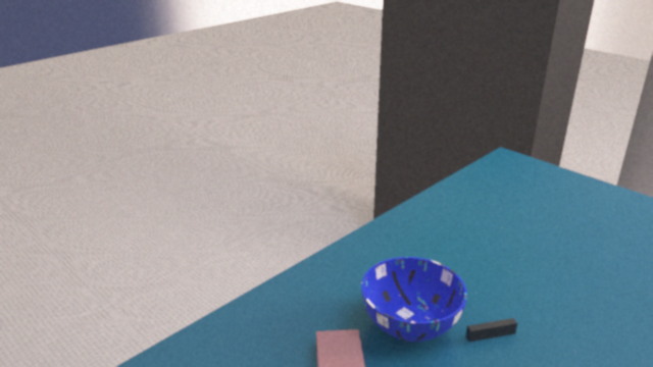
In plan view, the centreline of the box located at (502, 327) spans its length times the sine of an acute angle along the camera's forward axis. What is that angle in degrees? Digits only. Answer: 13
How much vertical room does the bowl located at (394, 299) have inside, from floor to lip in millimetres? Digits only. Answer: 54
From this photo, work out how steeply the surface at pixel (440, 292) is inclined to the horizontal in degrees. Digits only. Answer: 58
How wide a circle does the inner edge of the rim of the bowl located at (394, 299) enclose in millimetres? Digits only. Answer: 122
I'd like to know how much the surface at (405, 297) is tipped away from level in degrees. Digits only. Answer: 44
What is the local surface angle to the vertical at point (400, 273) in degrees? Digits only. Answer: 20
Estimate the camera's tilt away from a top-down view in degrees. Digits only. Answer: 62
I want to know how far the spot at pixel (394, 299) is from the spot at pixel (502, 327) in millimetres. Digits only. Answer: 139
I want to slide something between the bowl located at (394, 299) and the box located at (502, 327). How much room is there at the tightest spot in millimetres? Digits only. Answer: 16
